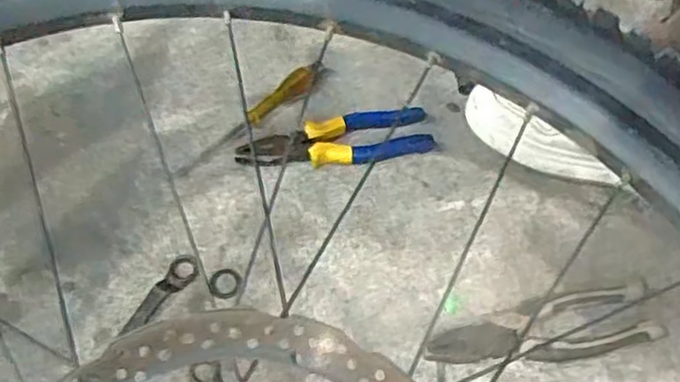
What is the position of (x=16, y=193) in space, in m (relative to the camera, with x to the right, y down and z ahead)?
(-0.306, 0.003, 0.640)

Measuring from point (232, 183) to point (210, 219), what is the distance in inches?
1.78

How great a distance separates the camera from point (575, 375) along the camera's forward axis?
0.570 m

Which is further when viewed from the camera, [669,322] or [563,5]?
[669,322]

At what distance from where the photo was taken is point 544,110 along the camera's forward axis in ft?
1.220

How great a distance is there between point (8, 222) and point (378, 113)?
0.364 metres

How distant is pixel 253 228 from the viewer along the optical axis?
2.090 feet

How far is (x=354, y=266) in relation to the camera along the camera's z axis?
2.016ft

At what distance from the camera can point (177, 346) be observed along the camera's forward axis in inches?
8.92

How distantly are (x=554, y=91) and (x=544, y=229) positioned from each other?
29.1cm

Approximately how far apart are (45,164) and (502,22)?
48.1 centimetres

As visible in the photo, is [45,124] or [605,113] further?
[45,124]

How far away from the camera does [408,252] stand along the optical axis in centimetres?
62.5

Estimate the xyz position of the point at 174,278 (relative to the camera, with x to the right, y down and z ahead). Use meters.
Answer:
(-0.142, 0.075, 0.592)

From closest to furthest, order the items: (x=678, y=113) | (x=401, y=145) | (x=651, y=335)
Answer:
(x=678, y=113)
(x=651, y=335)
(x=401, y=145)

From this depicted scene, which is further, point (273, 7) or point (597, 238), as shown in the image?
point (597, 238)

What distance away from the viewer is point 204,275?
59.5 centimetres

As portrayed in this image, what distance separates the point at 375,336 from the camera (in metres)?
0.584

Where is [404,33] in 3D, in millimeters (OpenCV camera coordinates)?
(35, -86, 374)

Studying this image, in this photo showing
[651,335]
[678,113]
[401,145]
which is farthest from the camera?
[401,145]

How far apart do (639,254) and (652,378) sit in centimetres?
10.7

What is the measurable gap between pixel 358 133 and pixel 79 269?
291mm

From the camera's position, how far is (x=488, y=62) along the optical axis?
0.374 metres
